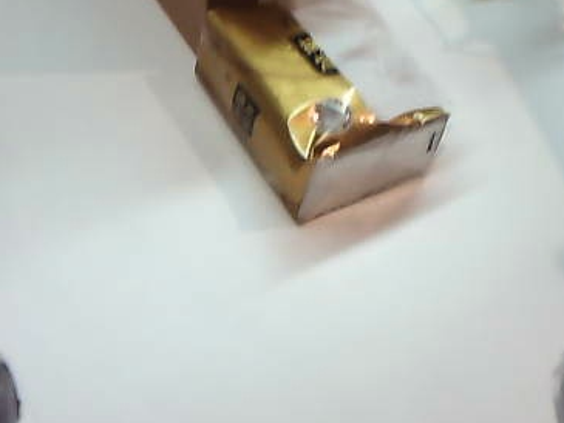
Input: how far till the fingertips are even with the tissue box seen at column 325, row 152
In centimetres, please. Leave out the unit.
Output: 25.0
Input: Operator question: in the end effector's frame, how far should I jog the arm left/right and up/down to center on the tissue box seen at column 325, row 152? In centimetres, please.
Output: left by 0.8, then down by 12.2
